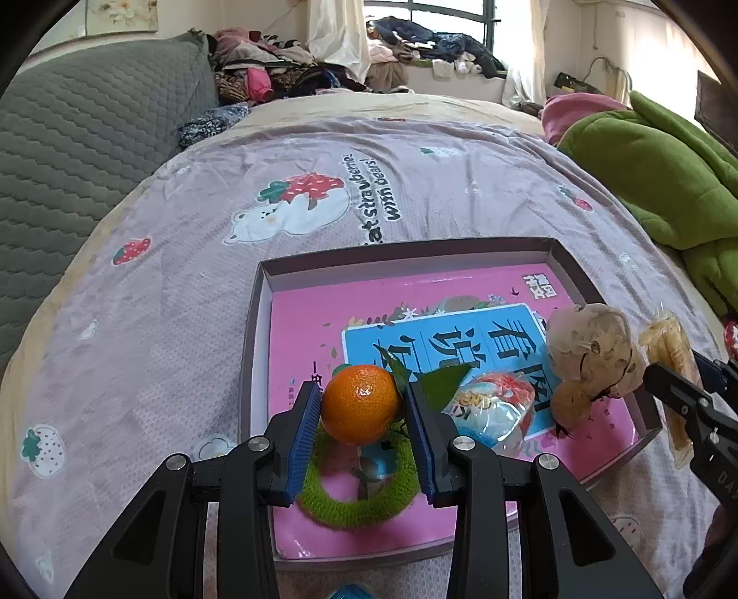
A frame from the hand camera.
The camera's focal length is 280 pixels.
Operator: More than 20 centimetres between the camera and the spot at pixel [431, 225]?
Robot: Yep.
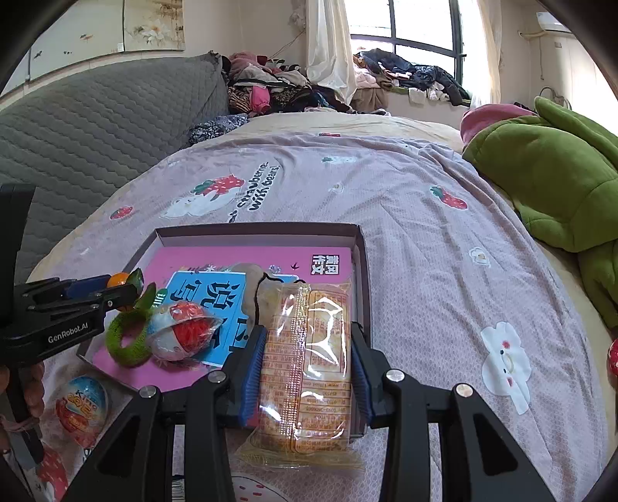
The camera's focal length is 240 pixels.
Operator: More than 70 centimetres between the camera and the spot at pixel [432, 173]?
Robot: Nope.
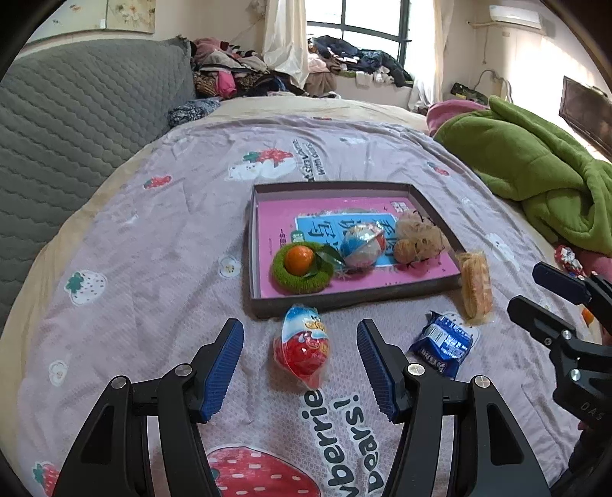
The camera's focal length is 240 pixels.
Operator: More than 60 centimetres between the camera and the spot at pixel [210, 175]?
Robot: Nope.
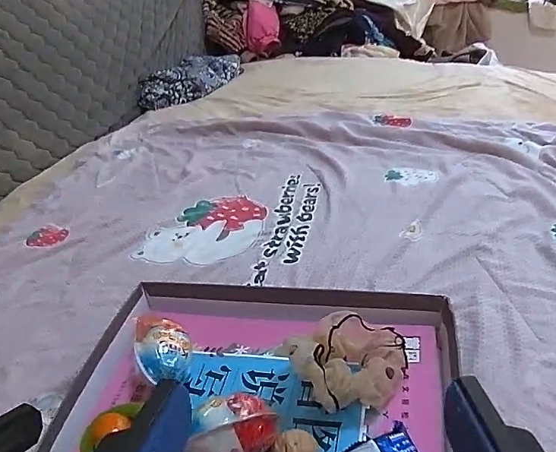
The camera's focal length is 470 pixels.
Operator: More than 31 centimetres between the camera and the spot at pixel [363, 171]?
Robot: Yep.
